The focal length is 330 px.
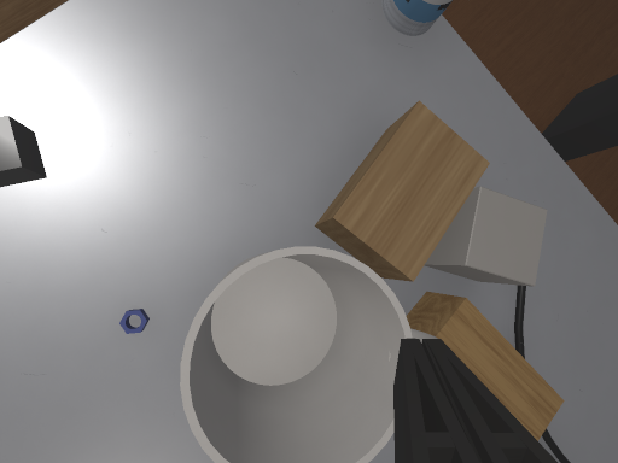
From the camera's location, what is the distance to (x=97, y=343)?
19.5cm

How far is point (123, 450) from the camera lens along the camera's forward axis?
19.3 cm

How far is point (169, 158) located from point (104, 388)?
0.142 meters

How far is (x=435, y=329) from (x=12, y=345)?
24.0 centimetres

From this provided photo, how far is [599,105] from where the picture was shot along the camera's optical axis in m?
1.166

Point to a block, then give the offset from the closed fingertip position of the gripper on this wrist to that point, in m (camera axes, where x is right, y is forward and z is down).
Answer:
(404, 195), offset (0.028, 0.108, -0.055)

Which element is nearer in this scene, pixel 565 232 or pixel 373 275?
pixel 373 275

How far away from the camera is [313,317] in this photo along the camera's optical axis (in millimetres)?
218

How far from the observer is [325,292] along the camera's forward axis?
22.1 centimetres

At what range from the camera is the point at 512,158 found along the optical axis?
267 millimetres

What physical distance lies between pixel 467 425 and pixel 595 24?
6.922ft

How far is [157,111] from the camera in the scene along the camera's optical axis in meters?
0.213

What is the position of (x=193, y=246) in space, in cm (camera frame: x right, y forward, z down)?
(-7.3, 21.0, 1.0)

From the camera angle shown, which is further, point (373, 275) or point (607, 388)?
point (607, 388)

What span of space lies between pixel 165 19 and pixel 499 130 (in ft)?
0.843

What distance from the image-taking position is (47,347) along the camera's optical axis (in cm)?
18.9

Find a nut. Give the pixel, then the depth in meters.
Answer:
(127, 324), 0.195 meters

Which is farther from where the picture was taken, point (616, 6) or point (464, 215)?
point (616, 6)

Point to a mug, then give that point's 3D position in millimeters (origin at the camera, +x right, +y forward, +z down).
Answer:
(295, 361), at (-9, 213, 83)

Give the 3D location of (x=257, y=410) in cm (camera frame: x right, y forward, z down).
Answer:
(-2.6, 16.9, 9.1)

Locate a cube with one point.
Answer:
(493,240)
